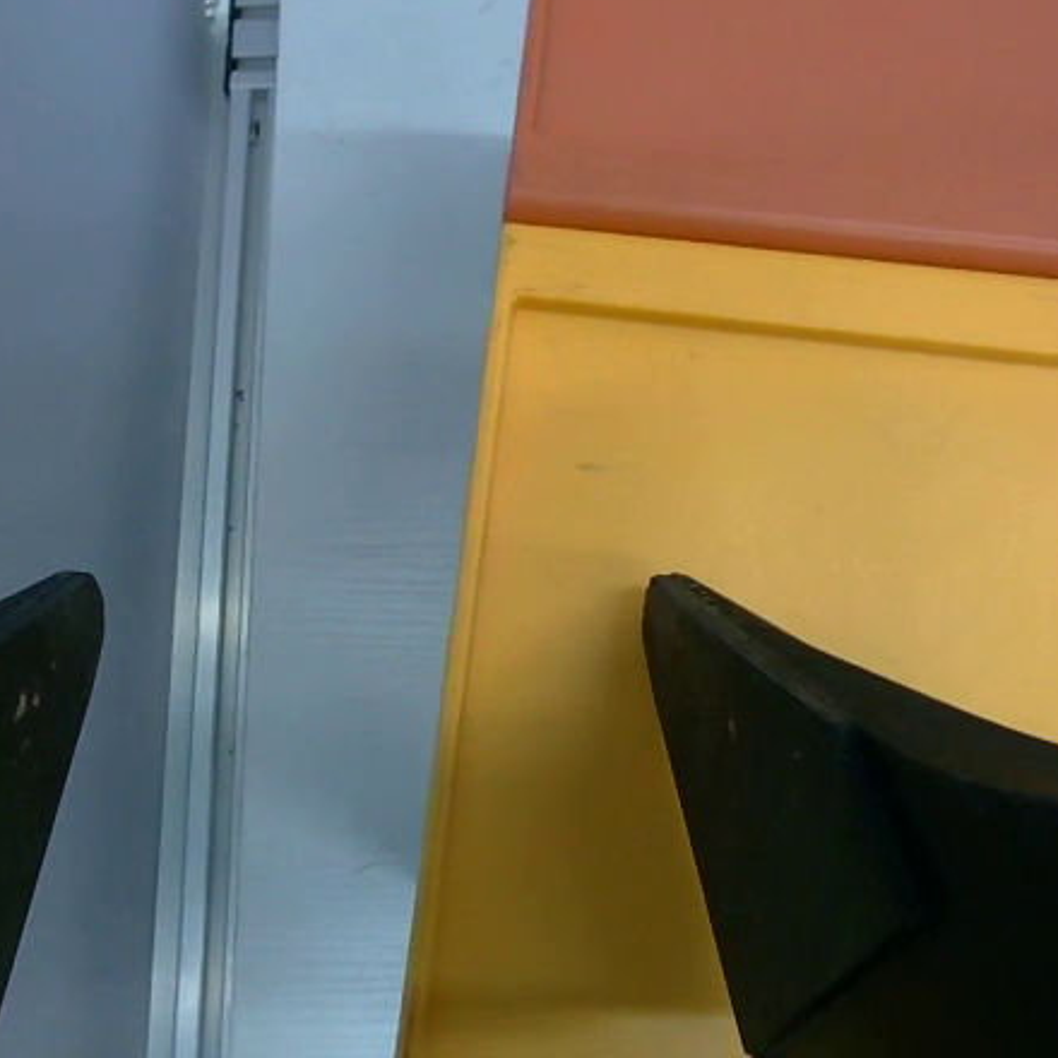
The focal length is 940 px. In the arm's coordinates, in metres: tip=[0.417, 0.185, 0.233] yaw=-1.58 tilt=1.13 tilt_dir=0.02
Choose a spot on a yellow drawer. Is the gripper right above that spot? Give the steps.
Yellow drawer: at (912, 462)
Spot straight below the gripper: (435, 678)
Offset right in the image ≈ 0.090 m
Offset up in the image ≈ 0.022 m
Image right, in the arm's axes = (cos(yaw), sin(yaw)) = (cos(-1.58), sin(-1.58)) = (-0.009, -1.000)
Image up, in the arm's axes = (-sin(yaw), cos(yaw)) = (1.000, -0.009)
Move = offset right × image right + offset up × image up = 0.090 × (-0.009, -1.000) + 0.022 × (1.000, -0.009) = (0.021, -0.090) m
New position = tip + move = (0.417, 0.185) + (0.021, -0.090) = (0.438, 0.095) m
Distance to move = √(0.021² + (-0.090)²) = 0.092 m
Lined up (within 0.02 m)? 0.092 ≥ 0.02, so no
